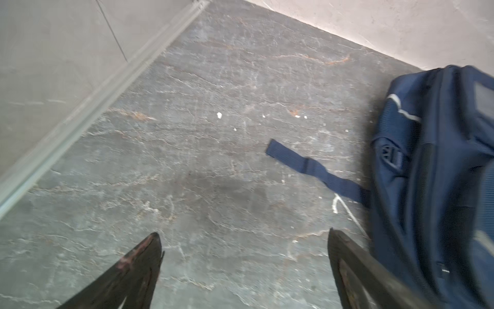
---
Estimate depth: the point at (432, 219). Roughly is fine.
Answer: Looks like 7 in.
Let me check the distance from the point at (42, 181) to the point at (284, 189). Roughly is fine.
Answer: Around 11 in.
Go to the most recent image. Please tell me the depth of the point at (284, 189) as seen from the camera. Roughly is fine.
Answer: Maybe 9 in.
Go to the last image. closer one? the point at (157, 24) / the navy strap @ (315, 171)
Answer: The nearer one is the navy strap @ (315, 171).
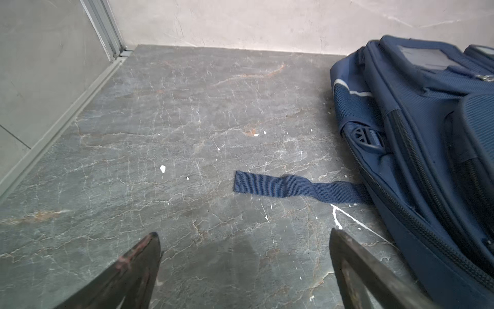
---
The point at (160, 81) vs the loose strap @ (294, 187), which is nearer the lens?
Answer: The loose strap @ (294, 187) is nearer the lens.
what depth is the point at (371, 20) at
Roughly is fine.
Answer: The depth is 17 in.
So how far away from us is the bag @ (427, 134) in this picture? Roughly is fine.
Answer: The depth is 7 in.
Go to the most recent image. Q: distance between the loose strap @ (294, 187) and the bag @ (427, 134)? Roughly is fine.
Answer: Approximately 6 in.
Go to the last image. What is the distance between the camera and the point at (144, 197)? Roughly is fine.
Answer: Estimated at 7 in.
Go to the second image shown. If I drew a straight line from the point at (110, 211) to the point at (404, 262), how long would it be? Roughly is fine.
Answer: approx 12 in
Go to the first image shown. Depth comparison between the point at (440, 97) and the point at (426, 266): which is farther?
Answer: The point at (440, 97) is deeper.
